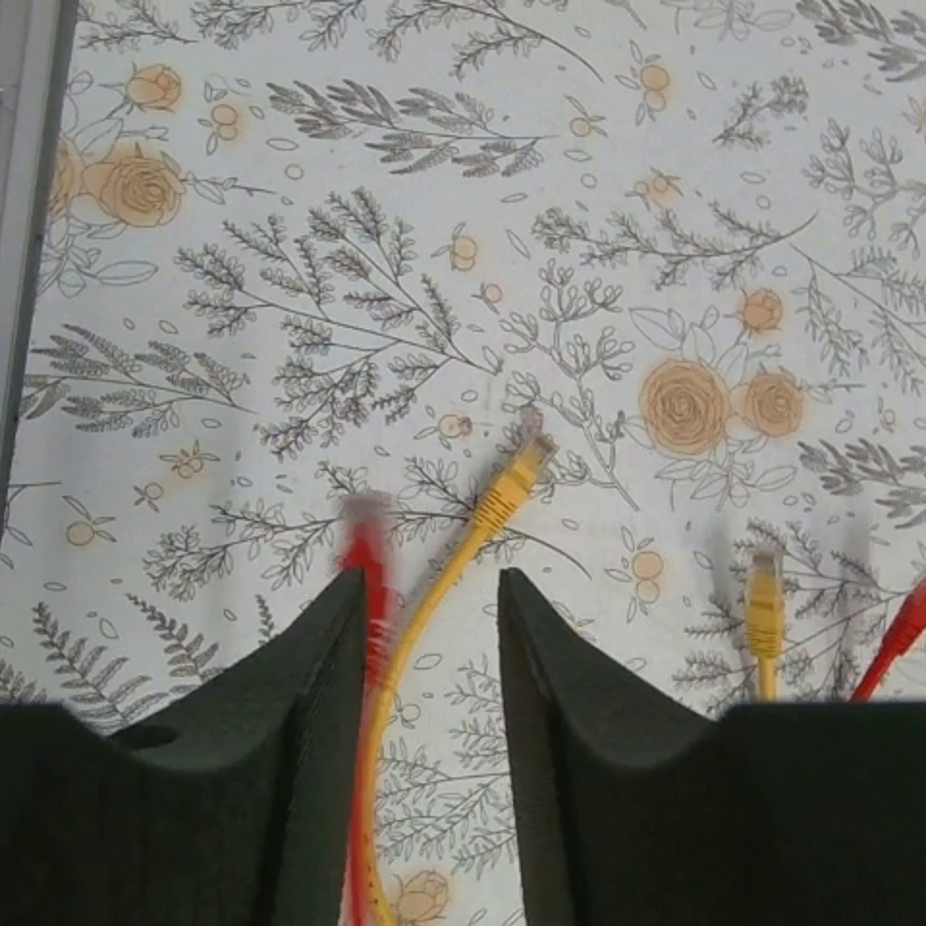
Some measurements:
Which way should the end effector shift to line up with the yellow plug at x=764, y=599, left or right? -> Right.
Forward gap along the gripper's pointing direction between gripper tips and the red plug at x=923, y=599? -> 102 millimetres.
Would the gripper still be short of the yellow plug at x=764, y=599 after advancing 40 millimetres in the direction it points? True or false? -> True.
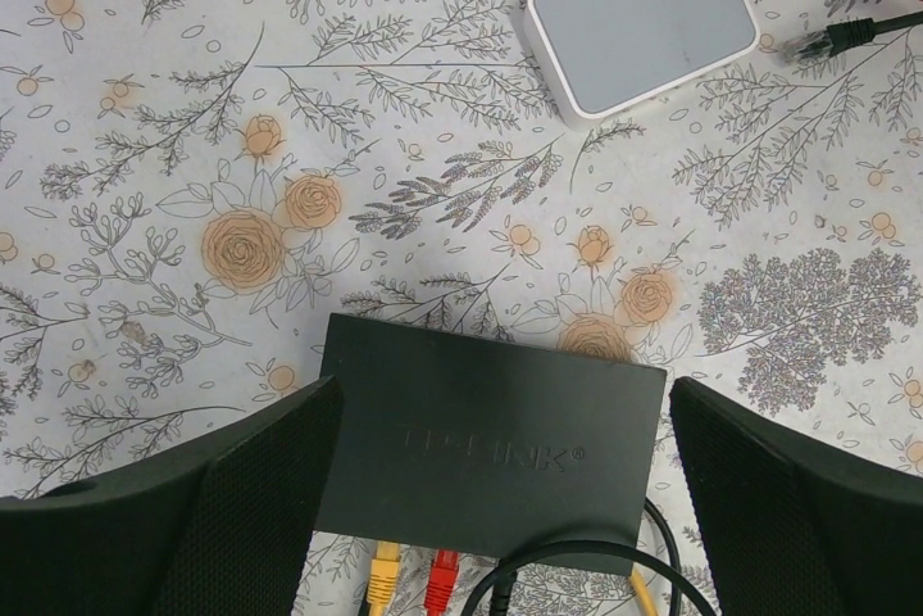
Which way should the end effector shift to line up with the red plug at x=444, y=567, left or right? -> Left.
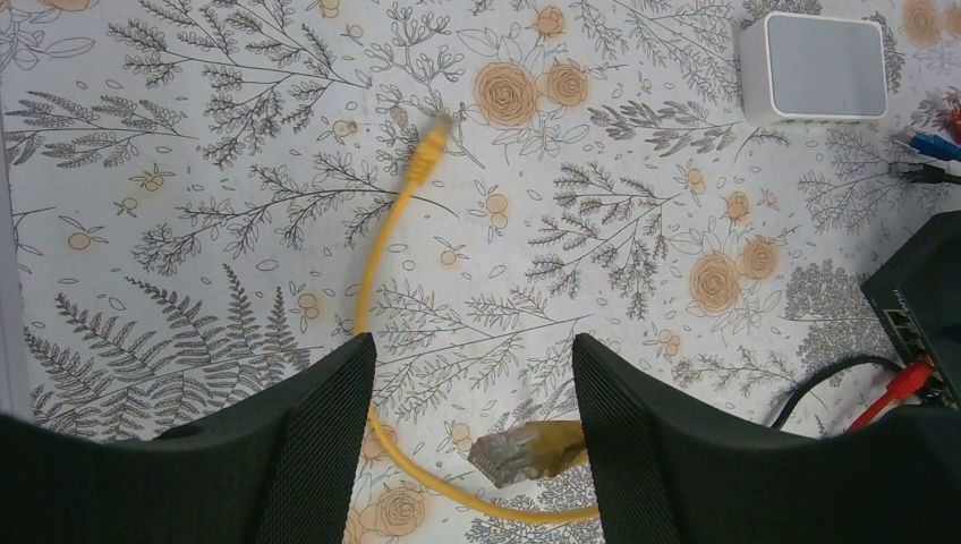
Which way should the end effector shift to line up with the red plug at x=912, y=376, left or right? -> Right.
